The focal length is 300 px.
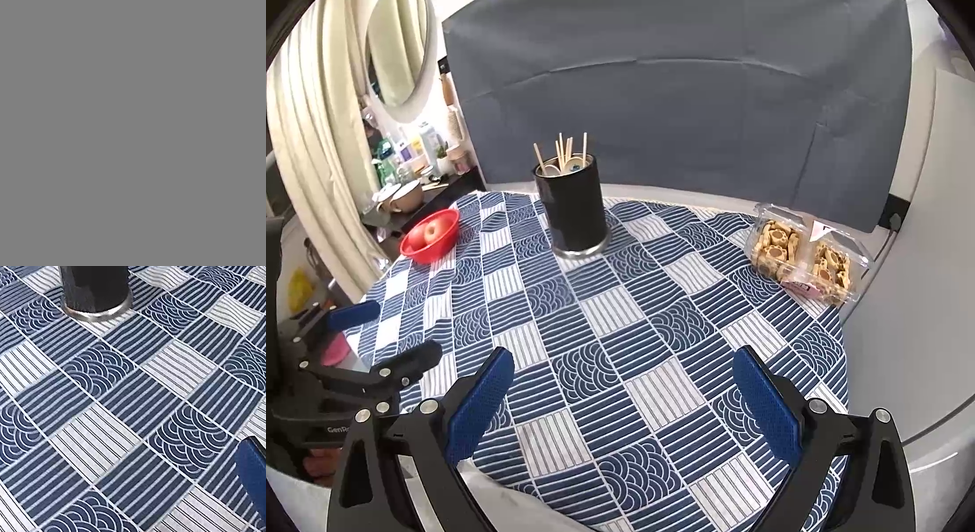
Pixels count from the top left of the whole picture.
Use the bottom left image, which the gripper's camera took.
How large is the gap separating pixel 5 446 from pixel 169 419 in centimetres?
19.4

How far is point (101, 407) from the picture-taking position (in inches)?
13.90

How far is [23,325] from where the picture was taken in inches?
16.76

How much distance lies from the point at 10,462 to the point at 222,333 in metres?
0.34

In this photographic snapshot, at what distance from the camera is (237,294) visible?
0.47 meters

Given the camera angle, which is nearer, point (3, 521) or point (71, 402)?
point (3, 521)

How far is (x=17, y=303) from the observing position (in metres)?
0.46

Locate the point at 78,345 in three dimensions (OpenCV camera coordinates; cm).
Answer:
(-7.6, -7.4, 40.5)

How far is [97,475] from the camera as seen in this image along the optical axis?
0.31 meters

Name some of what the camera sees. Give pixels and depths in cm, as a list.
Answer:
- blue-and-white patchwork-patterned cloth (115, 390): 36.7 cm
- worktop (115, 418): 34.5 cm

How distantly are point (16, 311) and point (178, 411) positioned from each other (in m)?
0.30

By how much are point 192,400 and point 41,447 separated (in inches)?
7.34

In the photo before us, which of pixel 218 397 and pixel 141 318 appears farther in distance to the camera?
pixel 141 318

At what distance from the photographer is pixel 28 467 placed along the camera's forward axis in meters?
0.31

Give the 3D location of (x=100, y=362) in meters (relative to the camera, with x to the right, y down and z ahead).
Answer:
(-0.043, -0.047, 0.389)

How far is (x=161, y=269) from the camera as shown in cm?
50.4

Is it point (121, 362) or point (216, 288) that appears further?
point (216, 288)

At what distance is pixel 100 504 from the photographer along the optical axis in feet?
0.95
